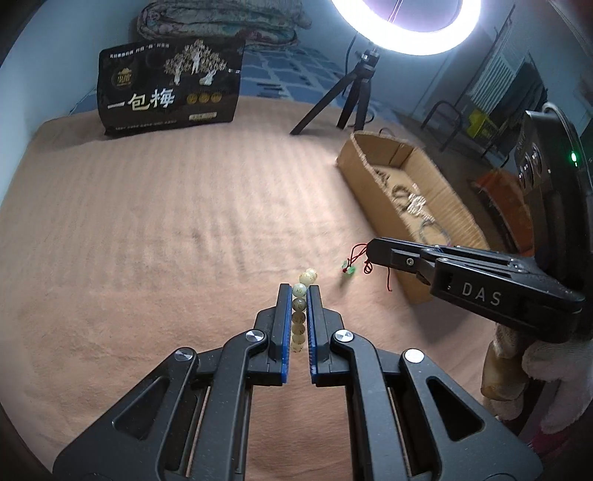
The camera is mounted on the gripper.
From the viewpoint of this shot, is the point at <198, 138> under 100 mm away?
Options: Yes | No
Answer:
No
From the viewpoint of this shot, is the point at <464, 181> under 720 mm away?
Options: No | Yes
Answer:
No
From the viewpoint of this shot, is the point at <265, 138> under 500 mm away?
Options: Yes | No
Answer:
Yes
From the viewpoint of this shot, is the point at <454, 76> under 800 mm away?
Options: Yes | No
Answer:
No
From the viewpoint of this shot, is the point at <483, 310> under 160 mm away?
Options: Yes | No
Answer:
Yes
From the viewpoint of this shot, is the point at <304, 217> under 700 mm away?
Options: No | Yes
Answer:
Yes
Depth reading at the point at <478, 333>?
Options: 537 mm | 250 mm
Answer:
250 mm
